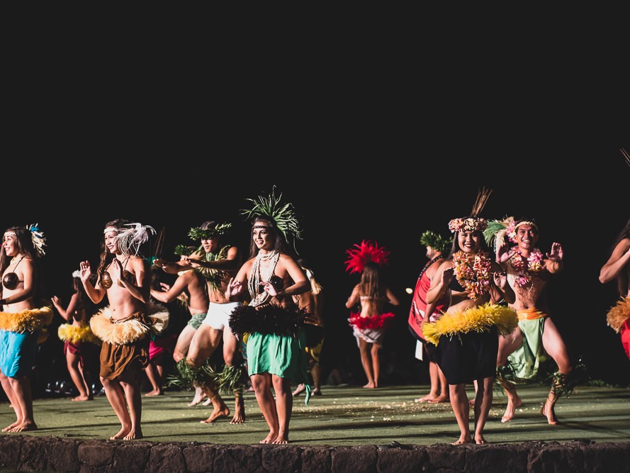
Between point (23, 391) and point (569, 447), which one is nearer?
point (569, 447)

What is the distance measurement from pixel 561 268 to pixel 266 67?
20.0ft

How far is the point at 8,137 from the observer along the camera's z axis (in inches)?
409

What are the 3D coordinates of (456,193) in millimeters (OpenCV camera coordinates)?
(1875, -575, 12077)

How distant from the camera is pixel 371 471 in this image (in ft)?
14.5

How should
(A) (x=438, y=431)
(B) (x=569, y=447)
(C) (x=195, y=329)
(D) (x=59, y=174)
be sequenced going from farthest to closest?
(D) (x=59, y=174)
(C) (x=195, y=329)
(A) (x=438, y=431)
(B) (x=569, y=447)

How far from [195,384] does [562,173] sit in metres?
6.20

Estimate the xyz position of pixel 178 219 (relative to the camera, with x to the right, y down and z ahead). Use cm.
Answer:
(-172, -21, 1144)

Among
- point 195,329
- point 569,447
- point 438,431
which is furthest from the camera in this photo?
point 195,329

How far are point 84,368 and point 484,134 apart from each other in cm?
565

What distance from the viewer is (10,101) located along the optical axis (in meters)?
10.3

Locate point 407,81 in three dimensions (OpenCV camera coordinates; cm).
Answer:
(116, -195, 1147)

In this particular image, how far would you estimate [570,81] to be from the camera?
10.8 metres

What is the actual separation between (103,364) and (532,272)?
2.98 meters

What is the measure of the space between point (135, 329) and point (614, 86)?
7.27 meters

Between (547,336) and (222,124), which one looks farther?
(222,124)

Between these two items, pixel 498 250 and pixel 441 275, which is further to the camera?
pixel 498 250

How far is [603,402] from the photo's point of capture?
7.98 meters

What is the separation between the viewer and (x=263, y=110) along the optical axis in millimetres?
11631

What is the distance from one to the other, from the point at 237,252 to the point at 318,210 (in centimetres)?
508

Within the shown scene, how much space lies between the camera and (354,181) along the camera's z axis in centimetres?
1227

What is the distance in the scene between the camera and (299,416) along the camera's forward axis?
7027 mm

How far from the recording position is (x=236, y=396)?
6.69 metres
